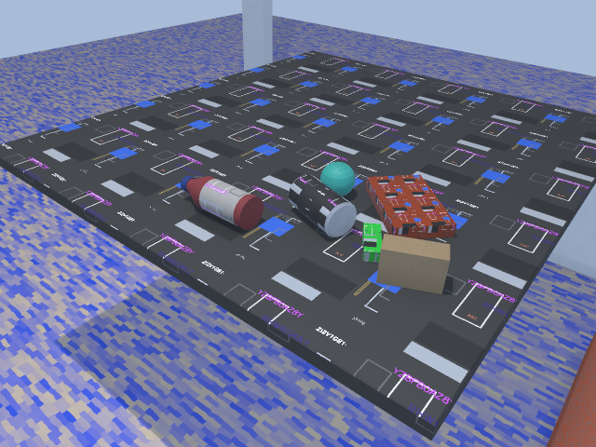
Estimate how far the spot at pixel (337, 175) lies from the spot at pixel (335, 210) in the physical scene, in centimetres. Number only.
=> 13
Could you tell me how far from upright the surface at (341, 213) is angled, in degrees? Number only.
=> 1
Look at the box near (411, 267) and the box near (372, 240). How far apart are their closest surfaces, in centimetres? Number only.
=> 1
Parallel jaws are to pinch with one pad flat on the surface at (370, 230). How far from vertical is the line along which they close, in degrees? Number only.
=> 0
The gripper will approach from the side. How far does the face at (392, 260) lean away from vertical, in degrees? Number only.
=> 0
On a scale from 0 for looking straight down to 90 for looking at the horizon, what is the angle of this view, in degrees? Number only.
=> 57
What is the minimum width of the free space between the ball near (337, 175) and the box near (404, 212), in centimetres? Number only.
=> 3
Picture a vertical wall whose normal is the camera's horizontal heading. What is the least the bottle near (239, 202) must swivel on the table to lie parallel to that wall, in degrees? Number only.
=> 38
